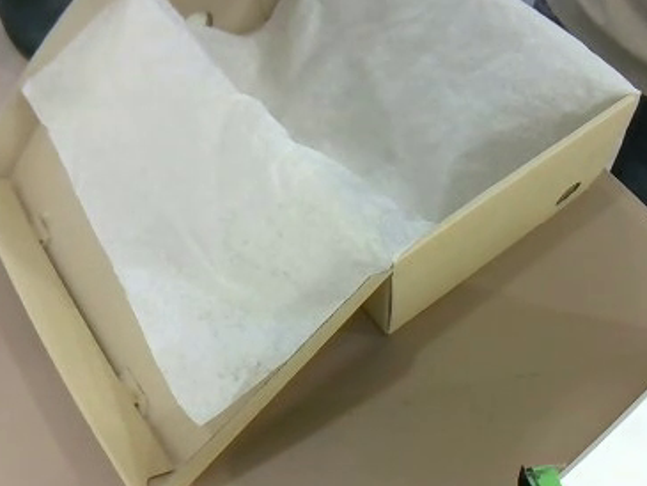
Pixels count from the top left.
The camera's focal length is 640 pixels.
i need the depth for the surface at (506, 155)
About 43.9 centimeters from the camera.

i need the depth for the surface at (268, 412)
About 42.7 centimeters from the camera.

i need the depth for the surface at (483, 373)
About 42.9 centimeters from the camera.

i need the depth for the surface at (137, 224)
About 44.5 centimeters from the camera.

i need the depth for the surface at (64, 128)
About 49.0 centimeters from the camera.

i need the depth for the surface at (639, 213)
About 48.0 centimeters from the camera.

